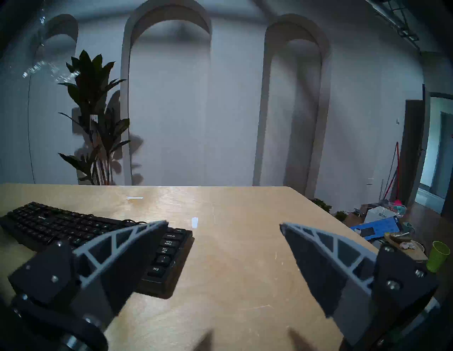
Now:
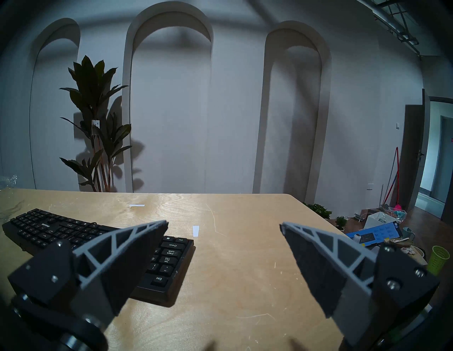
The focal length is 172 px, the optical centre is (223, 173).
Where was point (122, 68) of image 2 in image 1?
[120, 62]
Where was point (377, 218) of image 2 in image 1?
[377, 212]
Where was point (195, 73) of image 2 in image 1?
[194, 66]
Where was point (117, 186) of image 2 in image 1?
[116, 181]
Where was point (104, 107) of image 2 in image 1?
[102, 101]
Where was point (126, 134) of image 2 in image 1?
[124, 128]
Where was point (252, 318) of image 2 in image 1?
[252, 309]
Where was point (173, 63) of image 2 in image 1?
[172, 57]
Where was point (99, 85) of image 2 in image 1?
[97, 79]
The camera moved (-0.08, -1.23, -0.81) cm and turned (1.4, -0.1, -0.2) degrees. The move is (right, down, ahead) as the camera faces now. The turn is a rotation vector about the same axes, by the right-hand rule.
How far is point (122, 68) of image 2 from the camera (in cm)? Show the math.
Match in image 1: (120, 62)
Lens distortion: too large to triangulate
Estimated depth ≈ 140.7 cm
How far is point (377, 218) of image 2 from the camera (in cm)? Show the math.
Match in image 1: (377, 212)
Lens distortion: too large to triangulate
Estimated depth ≈ 145.7 cm
